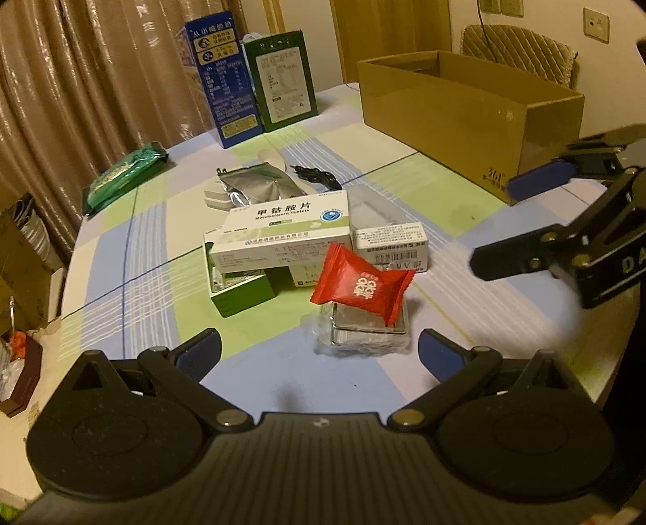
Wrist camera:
Taking depth into account, what's the distance between the green wipes pack at (125, 174) and the open cardboard box at (464, 109)?
61.2 cm or so.
The white-and-green medicine box at (283, 230) is how far from the camera?
The camera is 25.1 cm from the white-and-green medicine box at (283, 230).
Tell me how far into the scene the small white box at (390, 244) sits, measured from the camera.
The small white box at (390, 244) sits about 25.3 cm away.
Distance from the blue carton at (222, 81) to the white-and-green medicine box at (283, 230)?
Straight line: 41.8 cm.
For this image, determine the depth of the open cardboard box at (464, 109).
I'd estimate 30.6 cm.
does the camera sit more than 38 cm from the blue carton at (222, 81)
Yes or no?
Yes.
I want to know how far the green box at (242, 293) is from the camera.
Its depth is about 26.7 cm.
